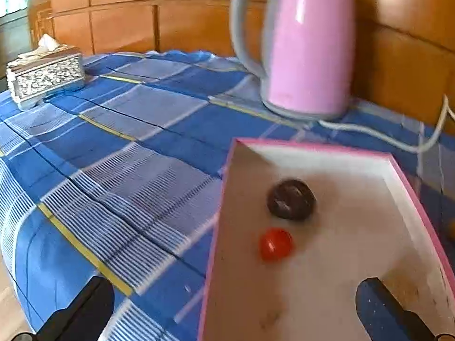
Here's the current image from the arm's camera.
Prompt: Compared with the right side of the image, does the left side show more or less of the blue checked cloth at (103,180)?
Response: More.

Prompt: For a person standing where the camera is and facing the same way, which hand, right or left, is nearer to the pink kettle at (308,26)?
Response: Right.

